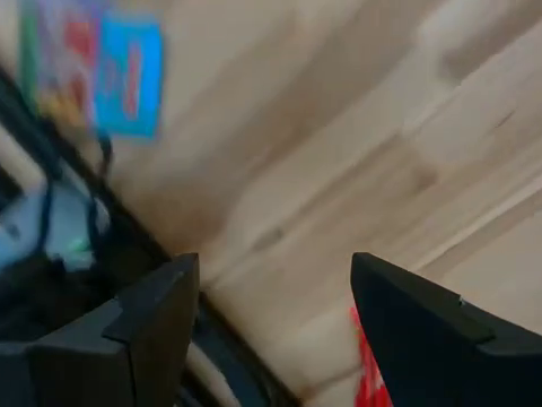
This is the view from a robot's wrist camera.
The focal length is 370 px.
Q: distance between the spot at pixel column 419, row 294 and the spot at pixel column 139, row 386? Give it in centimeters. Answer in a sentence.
The segment joining the spot at pixel column 419, row 294 and the spot at pixel column 139, row 386 has a length of 5.8 cm.
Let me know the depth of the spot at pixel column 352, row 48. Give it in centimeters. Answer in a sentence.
The photo places the spot at pixel column 352, row 48 at a depth of 23.9 cm.
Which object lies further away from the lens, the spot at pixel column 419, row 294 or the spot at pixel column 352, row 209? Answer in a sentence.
Between the spot at pixel column 419, row 294 and the spot at pixel column 352, row 209, the greater distance from the camera belongs to the spot at pixel column 352, row 209.
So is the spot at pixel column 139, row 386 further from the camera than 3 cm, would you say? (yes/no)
Yes.
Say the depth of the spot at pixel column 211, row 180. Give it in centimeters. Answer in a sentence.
The depth at the spot at pixel column 211, row 180 is 26.1 cm.
